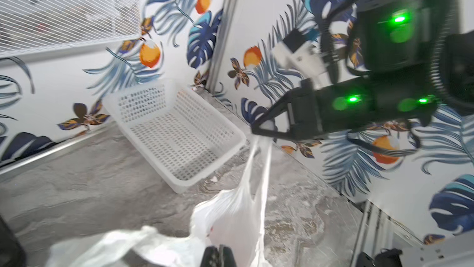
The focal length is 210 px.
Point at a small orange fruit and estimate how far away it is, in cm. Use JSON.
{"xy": [148, 51], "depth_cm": 61.2}
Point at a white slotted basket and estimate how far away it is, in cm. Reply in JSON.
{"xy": [184, 137], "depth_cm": 68.4}
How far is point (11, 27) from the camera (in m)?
0.271
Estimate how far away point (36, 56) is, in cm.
40.5
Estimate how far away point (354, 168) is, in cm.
70.8
